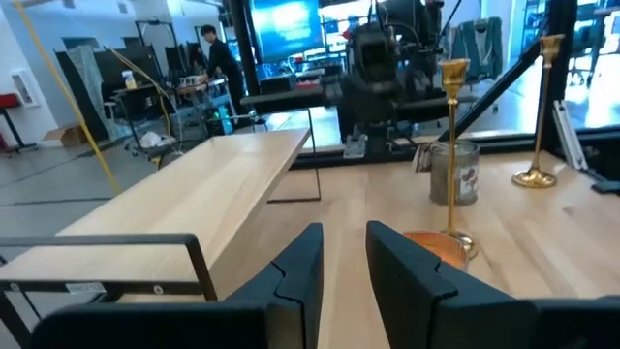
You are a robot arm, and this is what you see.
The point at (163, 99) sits 403 cm from the camera.
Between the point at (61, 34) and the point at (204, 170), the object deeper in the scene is the point at (61, 34).
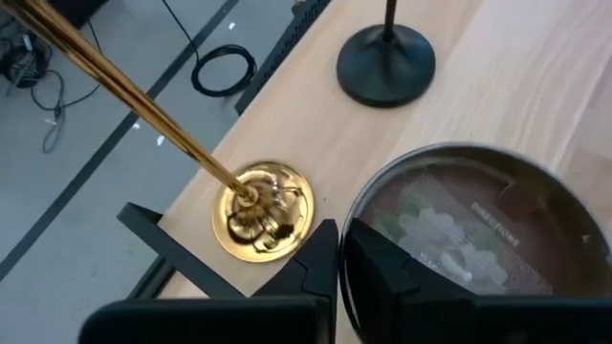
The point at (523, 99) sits 20 cm from the camera.
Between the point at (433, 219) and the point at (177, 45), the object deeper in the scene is the point at (177, 45).
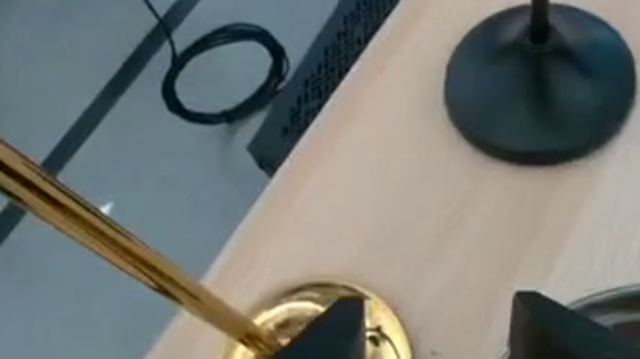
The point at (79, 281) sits 153 cm from the camera.
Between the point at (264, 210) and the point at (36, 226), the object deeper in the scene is the point at (36, 226).
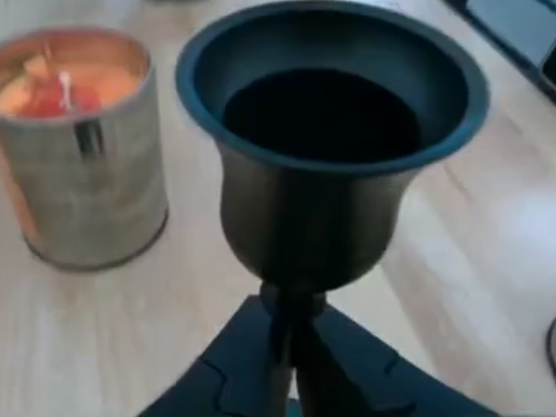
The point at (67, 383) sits 20 cm from the camera.
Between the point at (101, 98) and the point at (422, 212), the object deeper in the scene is the point at (422, 212).
